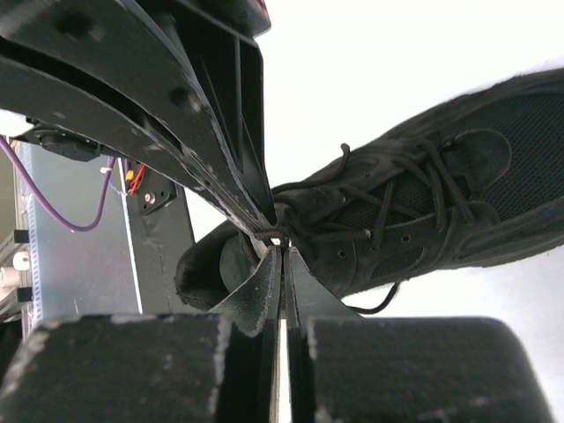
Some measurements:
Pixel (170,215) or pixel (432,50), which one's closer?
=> pixel (432,50)
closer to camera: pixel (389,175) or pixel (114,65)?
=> pixel (114,65)
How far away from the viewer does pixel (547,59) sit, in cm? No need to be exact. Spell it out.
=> twenty-one centimetres
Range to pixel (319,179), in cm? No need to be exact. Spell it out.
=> twenty centimetres
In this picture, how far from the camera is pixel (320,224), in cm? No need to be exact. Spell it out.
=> eighteen centimetres
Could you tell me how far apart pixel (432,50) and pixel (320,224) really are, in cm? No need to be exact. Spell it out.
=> seventeen centimetres
